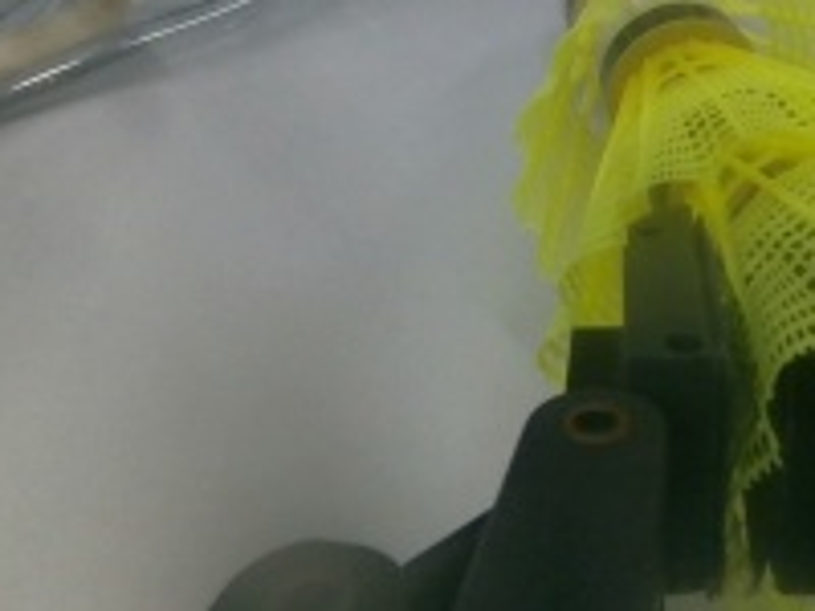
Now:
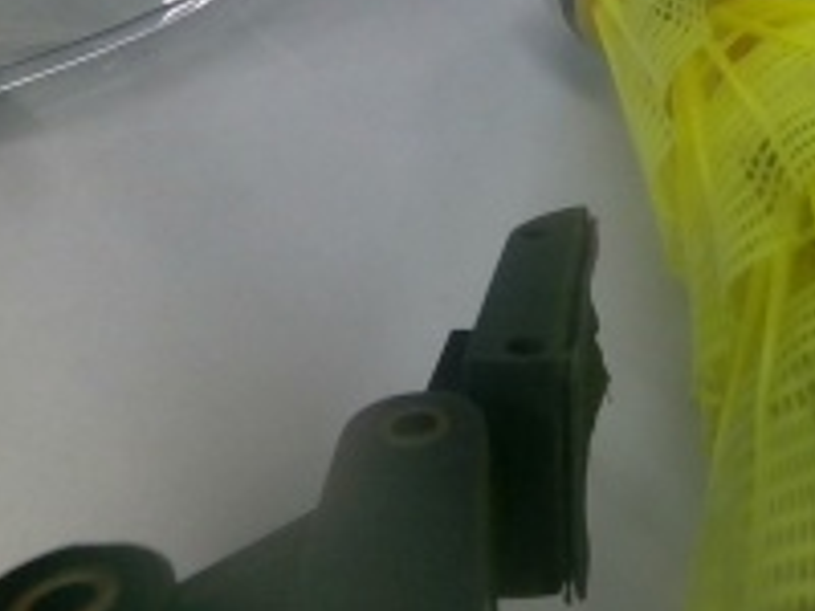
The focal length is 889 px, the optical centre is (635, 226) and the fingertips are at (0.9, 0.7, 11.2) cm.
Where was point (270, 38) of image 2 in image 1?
[358, 7]
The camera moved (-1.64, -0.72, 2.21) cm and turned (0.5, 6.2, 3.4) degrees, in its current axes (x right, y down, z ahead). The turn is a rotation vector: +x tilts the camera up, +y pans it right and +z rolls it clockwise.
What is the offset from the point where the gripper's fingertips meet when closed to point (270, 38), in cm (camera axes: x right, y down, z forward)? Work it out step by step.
Match in image 1: (358, 7)
Lens distortion: small
Without the rotation = (358, 7) rotated by (-0.5, -6.2, -3.4) degrees = (236, 27)
Disparity in x = 236 − 270 = -34 px
Pixels from centre = 236 − 635 = -399 px
Depth = (focal length × move right − pixels from centre × move ahead) / disparity = (889 × (-1.64) − (-399) × 2.21) / (-34) = (-1457.96 − (-881.79)) / (-34) = -576.17 / (-34) = 16.9 cm
Right of the camera = (x − centre x) × depth / focal length = (270 − 635) × 16.9 / 889 = -6.9 cm
Down from the camera = (y − centre y) × depth / focal length = (38 − 226) × 16.9 / 889 = -3.6 cm
Offset = (right, down, depth) − fingertips = (-6.9, -3.6, 16.9) − (0.9, 0.7, 11.2) = (-7.8, -4.3, 5.7) cm
Between the fingers? no
